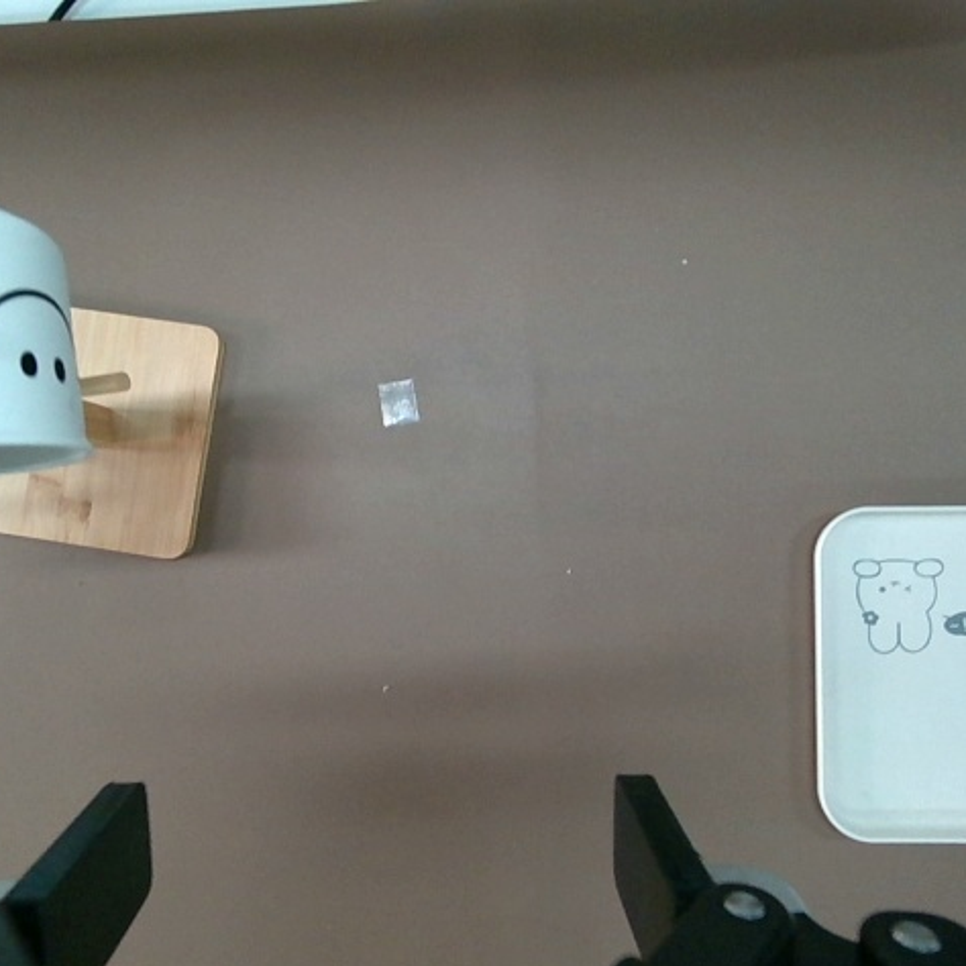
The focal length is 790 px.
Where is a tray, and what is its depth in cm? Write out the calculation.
Pixel: (948, 610)
Edges: (948, 508), (948, 840)
Size in the image = 840 - 508 = 332 px
Actual size ≈ 21.9 cm
Depth = focal length · actual size / size in the image = 790 · 21.9 / 332 = 52.1 cm
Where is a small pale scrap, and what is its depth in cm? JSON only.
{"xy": [400, 392], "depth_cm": 54.2}
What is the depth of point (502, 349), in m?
0.54
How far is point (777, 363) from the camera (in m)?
0.53
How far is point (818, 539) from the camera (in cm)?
52.7
